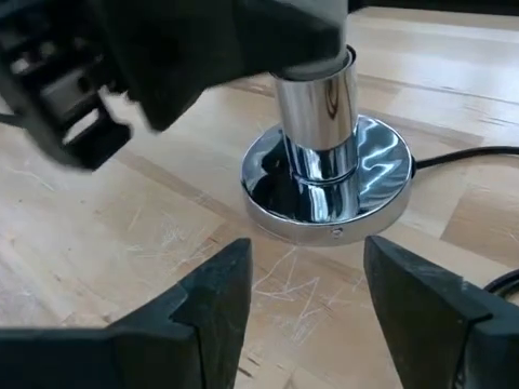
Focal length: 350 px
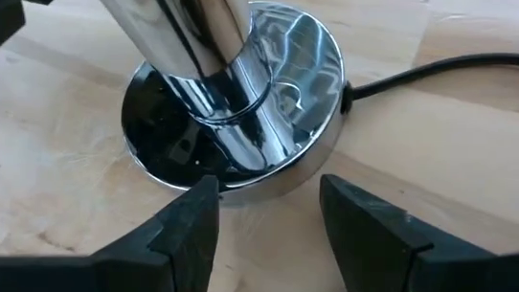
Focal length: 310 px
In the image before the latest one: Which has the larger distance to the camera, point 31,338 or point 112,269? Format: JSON {"answer": "point 112,269"}
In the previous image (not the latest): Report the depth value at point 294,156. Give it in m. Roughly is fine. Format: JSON {"answer_m": 0.18}
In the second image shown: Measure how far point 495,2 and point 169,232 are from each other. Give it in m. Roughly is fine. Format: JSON {"answer_m": 0.16}
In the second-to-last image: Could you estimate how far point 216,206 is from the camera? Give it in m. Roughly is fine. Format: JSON {"answer_m": 0.22}
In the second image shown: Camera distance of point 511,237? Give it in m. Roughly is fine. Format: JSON {"answer_m": 0.10}
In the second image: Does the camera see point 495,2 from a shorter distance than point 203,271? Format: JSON {"answer": false}
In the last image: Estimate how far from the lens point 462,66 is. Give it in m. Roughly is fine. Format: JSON {"answer_m": 0.12}
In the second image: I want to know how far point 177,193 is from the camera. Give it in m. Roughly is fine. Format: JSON {"answer_m": 0.13}
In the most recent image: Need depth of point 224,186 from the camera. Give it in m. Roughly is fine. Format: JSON {"answer_m": 0.11}
